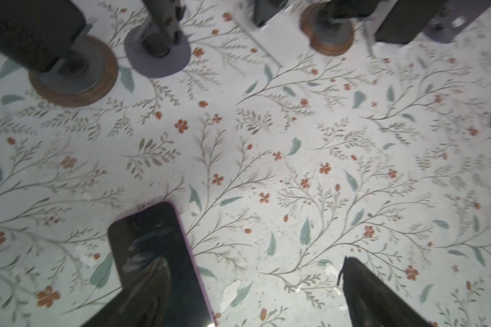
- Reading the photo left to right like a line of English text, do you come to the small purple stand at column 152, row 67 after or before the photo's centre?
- before
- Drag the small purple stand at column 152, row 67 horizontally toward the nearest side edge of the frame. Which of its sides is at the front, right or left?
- left
